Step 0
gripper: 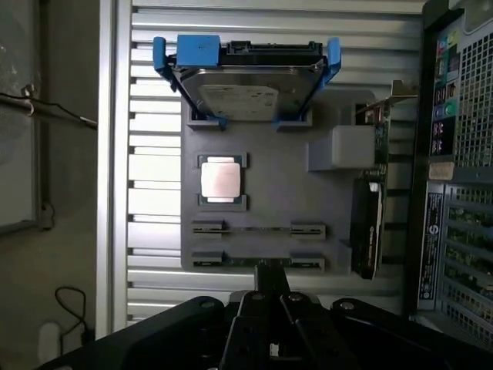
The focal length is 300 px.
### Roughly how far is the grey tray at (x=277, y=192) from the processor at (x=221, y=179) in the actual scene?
approx. 6.4 cm

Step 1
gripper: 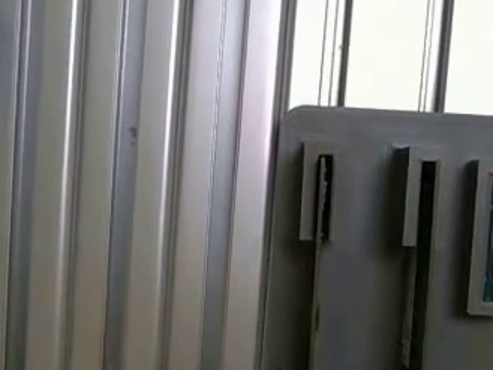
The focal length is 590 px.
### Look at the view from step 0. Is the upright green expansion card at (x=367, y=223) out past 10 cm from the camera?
yes

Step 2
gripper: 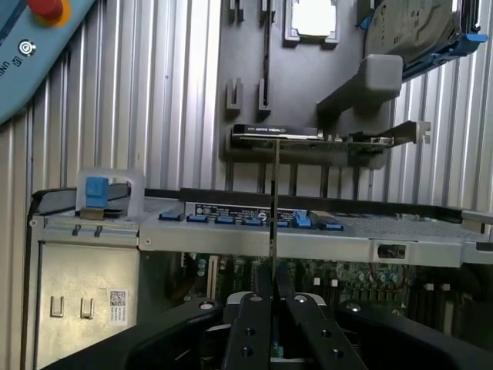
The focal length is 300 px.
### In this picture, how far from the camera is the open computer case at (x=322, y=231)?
approx. 22.0 cm

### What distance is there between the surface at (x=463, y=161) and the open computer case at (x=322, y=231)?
approx. 28.7 cm

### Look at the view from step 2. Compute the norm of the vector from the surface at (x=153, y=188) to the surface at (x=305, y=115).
approx. 20.4 cm

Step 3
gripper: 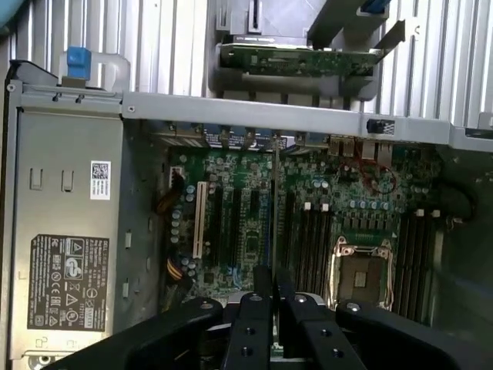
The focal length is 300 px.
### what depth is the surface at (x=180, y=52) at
approx. 35.8 cm

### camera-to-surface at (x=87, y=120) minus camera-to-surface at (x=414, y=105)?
approx. -18.8 cm

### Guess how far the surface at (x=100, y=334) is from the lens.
approx. 20.5 cm

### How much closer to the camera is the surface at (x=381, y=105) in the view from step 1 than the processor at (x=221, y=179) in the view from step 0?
9.7 cm

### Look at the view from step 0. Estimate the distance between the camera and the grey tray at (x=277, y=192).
approx. 34.1 cm

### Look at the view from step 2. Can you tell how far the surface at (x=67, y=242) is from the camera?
approx. 20.1 cm

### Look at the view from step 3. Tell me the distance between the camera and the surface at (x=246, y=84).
approx. 36.5 cm

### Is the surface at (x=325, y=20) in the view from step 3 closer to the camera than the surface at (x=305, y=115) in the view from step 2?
yes

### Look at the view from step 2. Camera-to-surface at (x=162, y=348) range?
approx. 8.5 cm

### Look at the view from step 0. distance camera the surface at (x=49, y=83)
approx. 117.4 cm

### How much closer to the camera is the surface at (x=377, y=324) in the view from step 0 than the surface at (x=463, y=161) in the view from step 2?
29.5 cm

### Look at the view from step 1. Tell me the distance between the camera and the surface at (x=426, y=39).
approx. 23.2 cm

